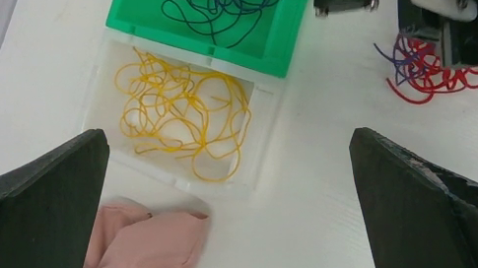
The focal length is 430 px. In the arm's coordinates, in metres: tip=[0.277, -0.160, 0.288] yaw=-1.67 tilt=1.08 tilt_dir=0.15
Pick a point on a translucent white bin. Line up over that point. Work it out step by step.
Translucent white bin: at (158, 165)
Going straight down, the gripper lands at: (353, 140)
Gap right in the picture ≈ -0.165 m
Gap up in the picture ≈ -0.021 m
Picture right, in the arm's axes = (cos(yaw), sin(yaw)) = (cos(-1.67), sin(-1.67)) = (-0.099, -0.995)
Picture up, in the arm's axes = (-sin(yaw), cos(yaw)) = (0.995, -0.099)
Move = gap right · picture right + gap up · picture up = -0.165 · (-0.099, -0.995) + (-0.021) · (0.995, -0.099) = (-0.005, 0.166) m
Target = tip + move = (0.277, -0.160) + (-0.005, 0.166) = (0.272, 0.006) m
Distance to move = √((-0.005)² + 0.166²) = 0.166 m
Lined up to begin with (within 0.02 m)? 0.166 ≥ 0.02, so no
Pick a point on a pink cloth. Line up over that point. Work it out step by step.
Pink cloth: at (144, 249)
Going straight down, the gripper lands at: (353, 140)
Gap right in the picture ≈ -0.196 m
Gap up in the picture ≈ -0.105 m
Picture right, in the arm's axes = (cos(yaw), sin(yaw)) = (cos(-1.67), sin(-1.67)) = (-0.099, -0.995)
Picture up, in the arm's axes = (-sin(yaw), cos(yaw)) = (0.995, -0.099)
Move = gap right · picture right + gap up · picture up = -0.196 · (-0.099, -0.995) + (-0.105) · (0.995, -0.099) = (-0.085, 0.205) m
Target = tip + move = (0.277, -0.160) + (-0.085, 0.205) = (0.192, 0.045) m
Distance to move = √((-0.085)² + 0.205²) = 0.222 m
Lined up to begin with (within 0.02 m)? 0.222 ≥ 0.02, so no
